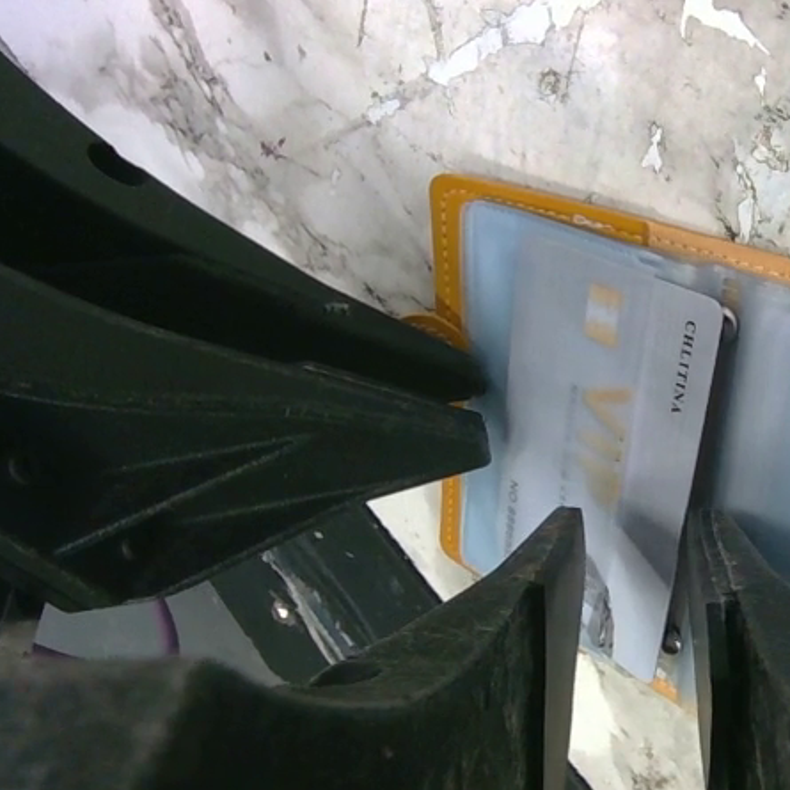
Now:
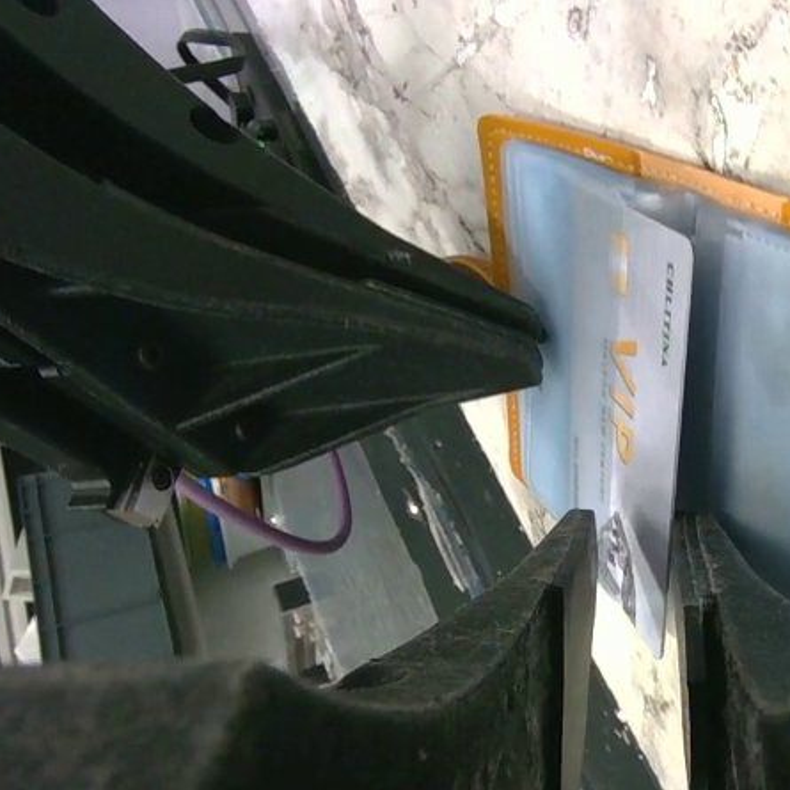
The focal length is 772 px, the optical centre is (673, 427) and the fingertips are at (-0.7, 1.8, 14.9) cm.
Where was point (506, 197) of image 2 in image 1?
[461, 261]
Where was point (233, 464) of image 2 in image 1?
[118, 589]
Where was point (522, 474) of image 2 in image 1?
[460, 554]
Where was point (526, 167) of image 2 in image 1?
[484, 230]
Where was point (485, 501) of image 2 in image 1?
[392, 592]
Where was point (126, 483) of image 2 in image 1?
out of view
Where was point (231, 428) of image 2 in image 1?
[116, 547]
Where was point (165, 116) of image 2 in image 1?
[61, 150]
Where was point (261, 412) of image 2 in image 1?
[155, 524]
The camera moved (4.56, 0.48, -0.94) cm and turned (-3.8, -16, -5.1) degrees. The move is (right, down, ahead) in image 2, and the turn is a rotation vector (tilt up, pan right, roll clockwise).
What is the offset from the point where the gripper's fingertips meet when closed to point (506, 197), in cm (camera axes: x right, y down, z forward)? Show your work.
In image 1: (461, 261)
Lens distortion: small
Without the rotation = (461, 261) rotated by (3.8, 16, 5.1) degrees = (697, 204)
Disparity in x = 697 − 506 = 191 px
Pixels from centre = 697 − 673 = 24 px
Depth = (focal length × move right − pixels from centre × move ahead) ÷ disparity = (772 × 4.56 − 24 × (-0.94)) ÷ 191 = (3520.32 − (-22.56)) ÷ 191 = 3542.88 ÷ 191 = 18.5 cm
Right of the camera = (x − centre x) × depth ÷ focal length = (506 − 673) × 18.5 ÷ 772 = -4.0 cm
Down from the camera = (y − centre y) × depth ÷ focal length = (197 − 427) × 18.5 ÷ 772 = -5.5 cm
From the fingertips = (right, down, depth) − fingertips = (-4.0, -5.5, 18.5) − (-0.7, 1.8, 14.9) = (-3.3, -7.3, 3.6) cm
Would the fingertips close on that exact spot? no
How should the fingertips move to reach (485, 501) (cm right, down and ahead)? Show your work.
In image 1: (392, 592)
Lens distortion: small
Without the rotation = (392, 592) rotated by (3.8, 16, 5.1) degrees = (610, 516)
Disparity in x = 610 − 485 = 125 px
Pixels from centre = 610 − 673 = -63 px
Depth = (focal length × move right − pixels from centre × move ahead) ÷ disparity = (772 × 4.56 − (-63) × (-0.94)) ÷ 125 = (3520.32 − 59.22) ÷ 125 = 3461.1 ÷ 125 = 27.7 cm
Right of the camera = (x − centre x) × depth ÷ focal length = (485 − 673) × 27.7 ÷ 772 = -6.7 cm
Down from the camera = (y − centre y) × depth ÷ focal length = (501 − 427) × 27.7 ÷ 772 = 2.7 cm
From the fingertips = (right, down, depth) − fingertips = (-6.7, 2.7, 27.7) − (-0.7, 1.8, 14.9) = (-6.0, 0.9, 12.8) cm
Would the fingertips close on that exact spot? no
